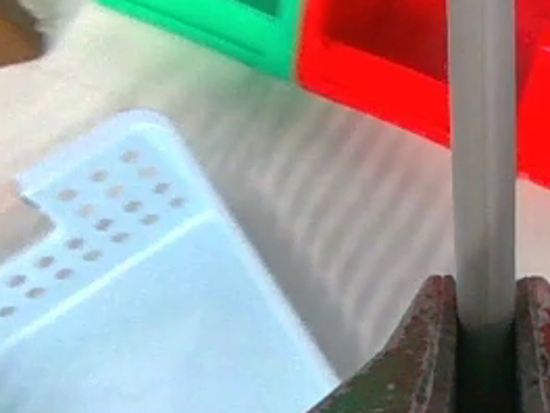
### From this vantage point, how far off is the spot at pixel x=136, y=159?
That's 399 millimetres.

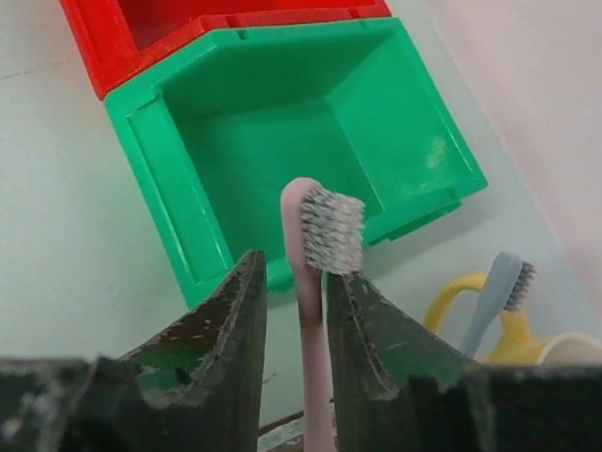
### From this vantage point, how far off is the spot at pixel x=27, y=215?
That's 272 millimetres.

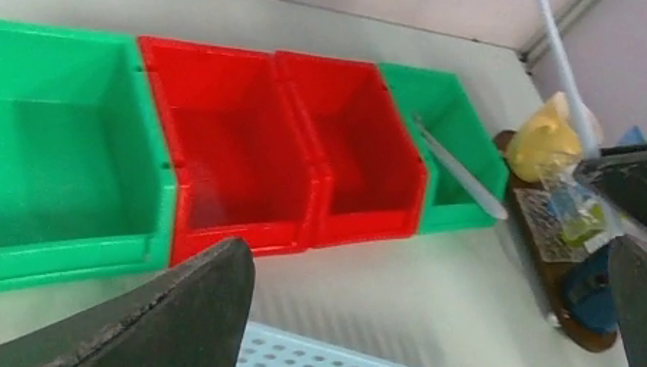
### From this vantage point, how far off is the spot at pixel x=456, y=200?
That's 689 millimetres.

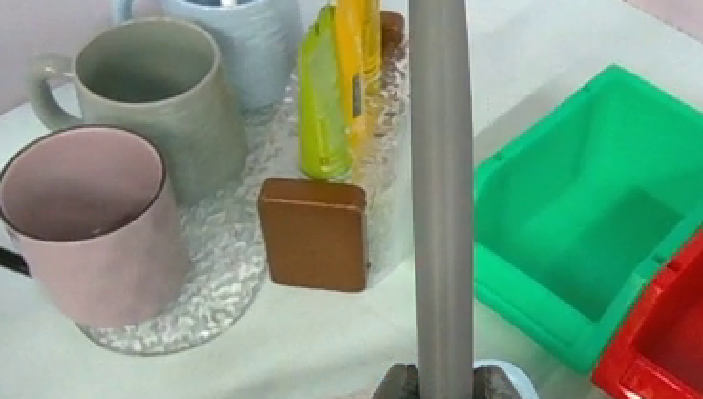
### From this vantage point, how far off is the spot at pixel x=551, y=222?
That's 548 millimetres.

